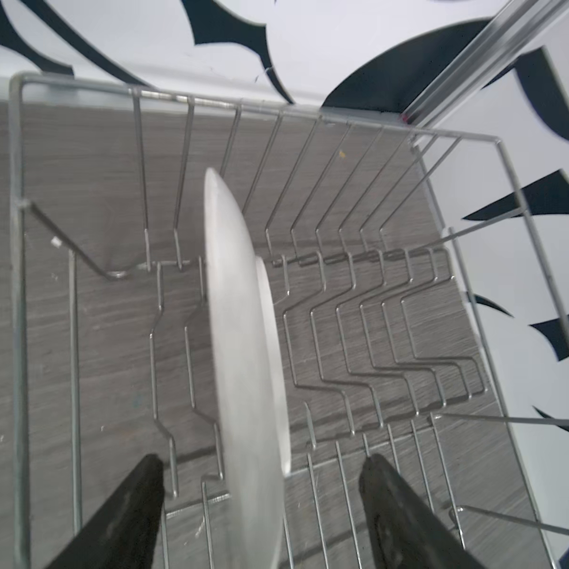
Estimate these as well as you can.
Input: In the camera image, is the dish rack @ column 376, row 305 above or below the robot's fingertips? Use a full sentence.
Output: The dish rack @ column 376, row 305 appears above the robot's fingertips in the camera image.
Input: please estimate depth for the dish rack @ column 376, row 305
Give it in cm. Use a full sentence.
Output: The dish rack is at a depth of 32 centimeters.
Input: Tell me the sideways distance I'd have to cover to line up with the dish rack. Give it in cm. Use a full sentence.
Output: Measured sideways from the fingers, the position of the dish rack is 11 centimeters to the right.
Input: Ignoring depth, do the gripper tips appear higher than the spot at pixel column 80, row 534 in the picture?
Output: Yes.
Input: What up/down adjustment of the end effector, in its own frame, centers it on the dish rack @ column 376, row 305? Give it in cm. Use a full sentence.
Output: The gripper's vertical error to the dish rack @ column 376, row 305, expressed in its own frame, is 7 centimeters down.
